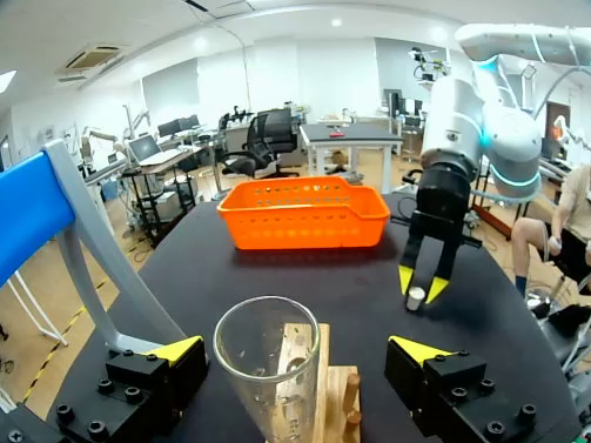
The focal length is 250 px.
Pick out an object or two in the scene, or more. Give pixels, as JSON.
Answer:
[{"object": "clear glass test tube", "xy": [268, 367]}]

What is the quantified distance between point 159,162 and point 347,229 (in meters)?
1.80

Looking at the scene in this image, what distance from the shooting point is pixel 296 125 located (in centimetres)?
367.3

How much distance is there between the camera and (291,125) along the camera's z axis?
312.0cm

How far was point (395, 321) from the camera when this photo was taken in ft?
0.92

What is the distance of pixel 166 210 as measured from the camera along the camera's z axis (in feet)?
7.50

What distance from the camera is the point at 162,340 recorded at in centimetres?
27.0

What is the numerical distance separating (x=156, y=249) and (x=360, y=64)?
5.22 metres

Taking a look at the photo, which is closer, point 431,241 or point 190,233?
point 431,241

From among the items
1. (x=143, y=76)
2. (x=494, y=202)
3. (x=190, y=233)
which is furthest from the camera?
(x=143, y=76)

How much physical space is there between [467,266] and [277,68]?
5126 millimetres

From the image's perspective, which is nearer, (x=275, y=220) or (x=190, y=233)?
(x=275, y=220)

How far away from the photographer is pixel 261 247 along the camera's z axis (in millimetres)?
446

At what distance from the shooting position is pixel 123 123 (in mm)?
4388

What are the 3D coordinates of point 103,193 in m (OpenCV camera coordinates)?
(-3.675, -0.664, 3.762)

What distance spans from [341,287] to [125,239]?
273.2cm

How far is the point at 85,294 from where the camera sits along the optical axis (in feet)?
0.67

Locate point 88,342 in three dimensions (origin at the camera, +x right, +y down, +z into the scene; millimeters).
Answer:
(-321, 174, 250)
